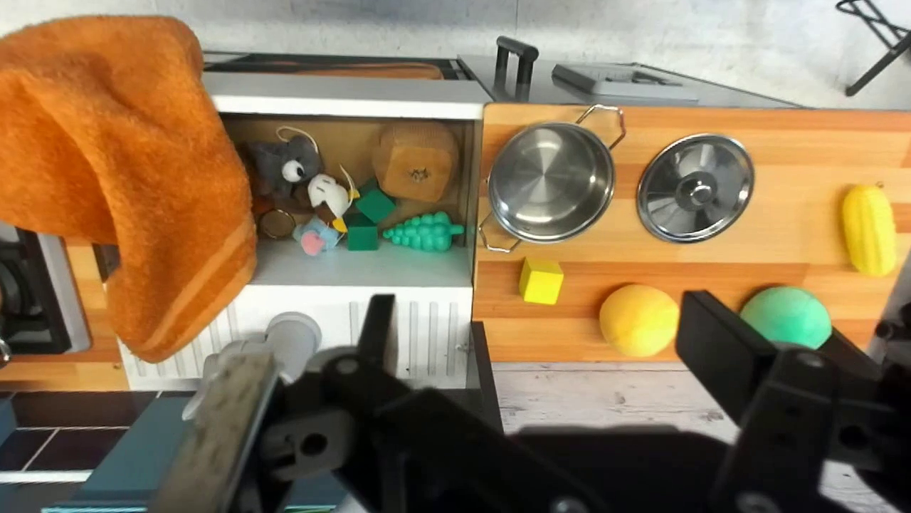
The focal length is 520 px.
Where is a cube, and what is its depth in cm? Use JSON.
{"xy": [541, 281], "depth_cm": 43.8}
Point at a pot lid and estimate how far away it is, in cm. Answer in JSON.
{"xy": [694, 188], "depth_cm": 43.2}
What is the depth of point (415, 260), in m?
0.52
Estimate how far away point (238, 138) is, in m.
0.50
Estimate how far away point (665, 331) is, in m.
0.43
